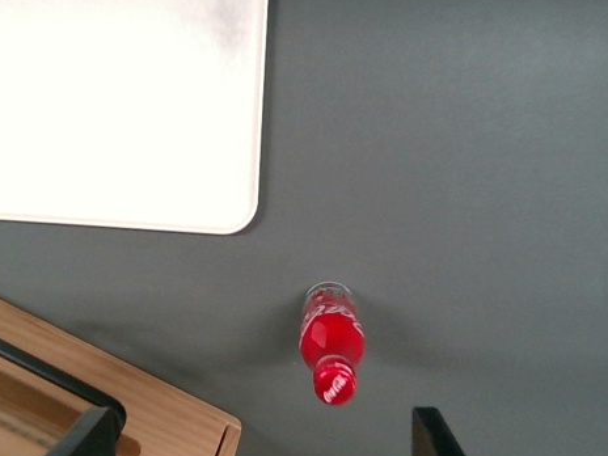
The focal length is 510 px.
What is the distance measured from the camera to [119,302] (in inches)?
19.72

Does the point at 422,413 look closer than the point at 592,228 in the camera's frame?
Yes

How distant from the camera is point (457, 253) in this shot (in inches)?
19.56

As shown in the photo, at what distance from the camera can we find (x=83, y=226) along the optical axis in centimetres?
49.3

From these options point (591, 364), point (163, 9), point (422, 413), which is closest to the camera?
point (422, 413)

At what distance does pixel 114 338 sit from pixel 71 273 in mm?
79

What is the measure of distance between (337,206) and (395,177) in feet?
0.20

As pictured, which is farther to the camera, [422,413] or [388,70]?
[388,70]

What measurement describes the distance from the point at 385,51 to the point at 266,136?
5.36 inches

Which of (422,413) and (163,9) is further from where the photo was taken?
(163,9)

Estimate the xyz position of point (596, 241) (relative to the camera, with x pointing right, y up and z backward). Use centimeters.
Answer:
(28.5, -1.4, -49.7)

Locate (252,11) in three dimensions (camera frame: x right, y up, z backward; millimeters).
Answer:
(-48, 201, -471)

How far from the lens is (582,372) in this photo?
0.51 m

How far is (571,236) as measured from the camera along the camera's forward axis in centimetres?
49.6

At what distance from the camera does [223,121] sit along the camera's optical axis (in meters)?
0.48

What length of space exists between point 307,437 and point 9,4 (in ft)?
1.69

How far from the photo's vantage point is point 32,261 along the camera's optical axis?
0.50 meters

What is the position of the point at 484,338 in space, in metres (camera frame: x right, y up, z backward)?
(0.180, -0.111, -0.506)

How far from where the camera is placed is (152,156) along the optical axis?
1.589 ft

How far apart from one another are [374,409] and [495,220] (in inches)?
8.86

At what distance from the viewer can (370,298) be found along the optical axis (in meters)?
0.50

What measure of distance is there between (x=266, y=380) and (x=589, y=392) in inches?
12.92

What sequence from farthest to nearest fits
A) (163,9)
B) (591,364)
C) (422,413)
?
(591,364) → (163,9) → (422,413)
